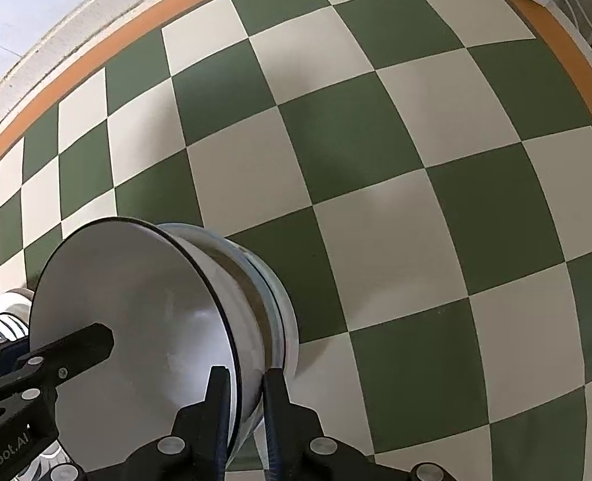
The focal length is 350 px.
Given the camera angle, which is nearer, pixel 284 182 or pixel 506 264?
pixel 506 264

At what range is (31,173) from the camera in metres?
0.303

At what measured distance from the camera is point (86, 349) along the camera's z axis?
12.3 centimetres

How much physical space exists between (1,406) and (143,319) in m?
0.080

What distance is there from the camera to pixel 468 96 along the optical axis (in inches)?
7.85

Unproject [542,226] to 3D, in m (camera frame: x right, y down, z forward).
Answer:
(0.153, -0.014, 0.176)

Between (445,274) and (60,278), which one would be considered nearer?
(60,278)

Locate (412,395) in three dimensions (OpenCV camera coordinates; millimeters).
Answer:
(70, 87, 181)

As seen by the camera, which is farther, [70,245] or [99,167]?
[99,167]

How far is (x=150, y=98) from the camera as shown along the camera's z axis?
0.265 m

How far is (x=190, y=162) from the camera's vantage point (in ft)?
0.797

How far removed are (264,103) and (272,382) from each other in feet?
0.640

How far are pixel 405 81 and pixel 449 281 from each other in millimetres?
133

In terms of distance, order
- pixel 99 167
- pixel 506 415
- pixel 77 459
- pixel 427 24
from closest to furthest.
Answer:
pixel 77 459 < pixel 506 415 < pixel 427 24 < pixel 99 167

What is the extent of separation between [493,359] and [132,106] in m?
0.333

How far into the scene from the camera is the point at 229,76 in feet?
0.809

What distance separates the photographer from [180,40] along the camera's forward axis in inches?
10.57

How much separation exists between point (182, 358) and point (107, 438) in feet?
0.177

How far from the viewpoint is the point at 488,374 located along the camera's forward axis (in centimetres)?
17.1

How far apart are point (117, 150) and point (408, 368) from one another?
0.277 meters

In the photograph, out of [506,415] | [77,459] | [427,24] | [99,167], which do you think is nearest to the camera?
[77,459]

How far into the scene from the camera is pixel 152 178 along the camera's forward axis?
9.86 inches

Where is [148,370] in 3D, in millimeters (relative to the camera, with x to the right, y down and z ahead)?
(-69, 61, 146)
